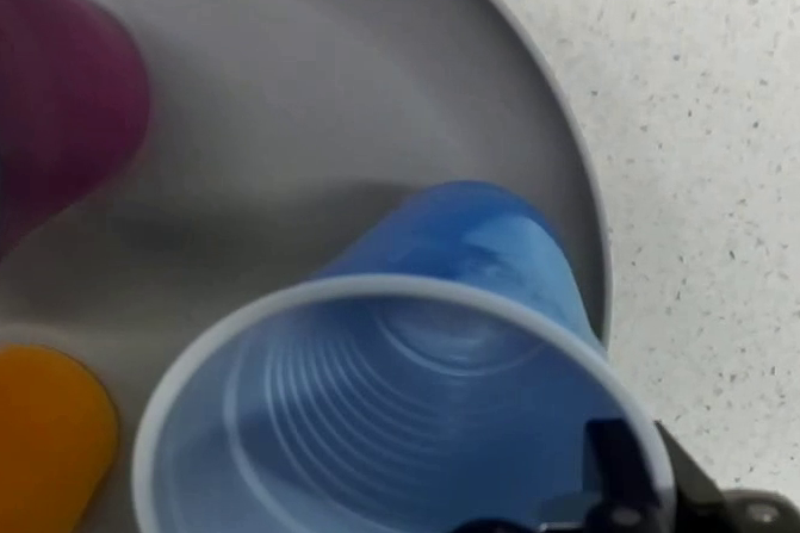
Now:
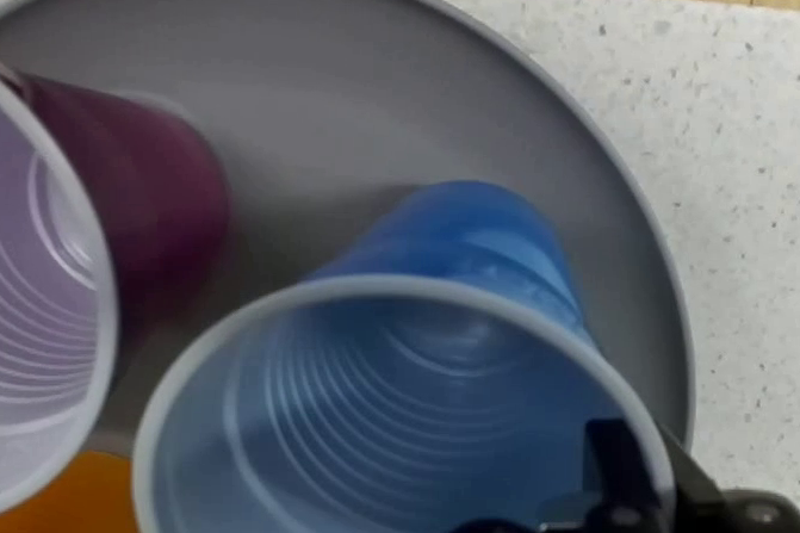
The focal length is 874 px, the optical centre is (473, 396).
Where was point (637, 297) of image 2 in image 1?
[559, 183]
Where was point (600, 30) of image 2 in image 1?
out of view
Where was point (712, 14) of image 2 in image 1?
out of view
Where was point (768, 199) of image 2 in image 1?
[687, 83]
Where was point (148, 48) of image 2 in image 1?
out of view
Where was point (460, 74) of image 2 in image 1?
out of view
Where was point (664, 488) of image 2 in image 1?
on the gripper
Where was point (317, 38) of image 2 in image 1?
out of view
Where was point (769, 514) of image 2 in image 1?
on the gripper
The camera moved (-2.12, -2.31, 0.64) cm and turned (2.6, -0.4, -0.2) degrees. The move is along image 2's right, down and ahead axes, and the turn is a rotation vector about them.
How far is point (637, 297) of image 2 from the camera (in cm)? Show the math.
Same point in image 1: (559, 183)
Lens distortion: small
With the camera's turn undone = (559, 183) rotated by (-2.6, 0.4, 0.2) degrees = (565, 225)
Shift in x = 565 − 637 = -72 px
Pixels from centre = 565 − 473 = 92 px
Depth = (focal length × move right − pixels from centre × move ahead) ÷ shift = (874 × (-2.12) − 92 × 0.64) ÷ (-72) = (-1852.88 − 58.88) ÷ (-72) = -1911.76 ÷ (-72) = 26.6 cm
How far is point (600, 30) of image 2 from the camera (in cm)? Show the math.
Same point in image 1: out of view, so can't triangulate
Depth ≈ 24.4 cm
